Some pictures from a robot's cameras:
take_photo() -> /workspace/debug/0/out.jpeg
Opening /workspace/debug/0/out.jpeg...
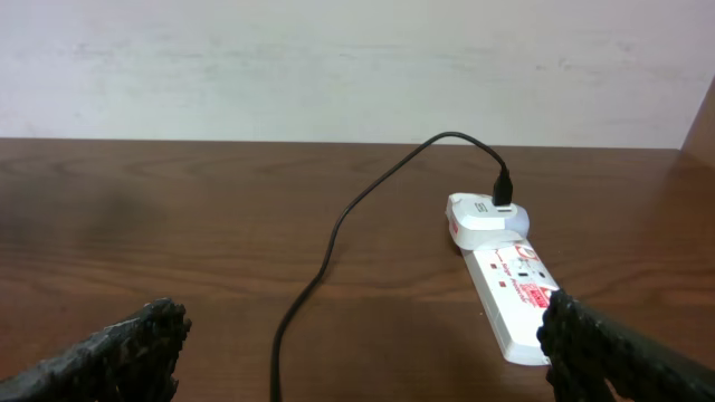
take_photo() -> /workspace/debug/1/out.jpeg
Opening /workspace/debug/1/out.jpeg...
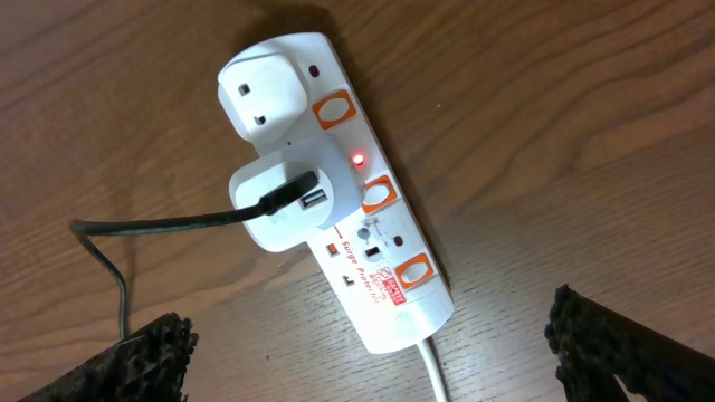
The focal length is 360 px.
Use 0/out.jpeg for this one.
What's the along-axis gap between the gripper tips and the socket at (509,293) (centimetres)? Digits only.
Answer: 15.7
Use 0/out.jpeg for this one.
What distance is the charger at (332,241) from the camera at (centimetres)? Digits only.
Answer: 35.7
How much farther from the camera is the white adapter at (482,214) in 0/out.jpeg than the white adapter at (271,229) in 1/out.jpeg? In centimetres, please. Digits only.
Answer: 13.8
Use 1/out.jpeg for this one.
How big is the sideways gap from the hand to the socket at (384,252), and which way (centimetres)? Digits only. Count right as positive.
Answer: +1.8
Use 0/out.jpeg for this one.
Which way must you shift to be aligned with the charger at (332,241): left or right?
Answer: left
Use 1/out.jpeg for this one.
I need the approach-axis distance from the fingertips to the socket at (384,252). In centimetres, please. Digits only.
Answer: 11.6
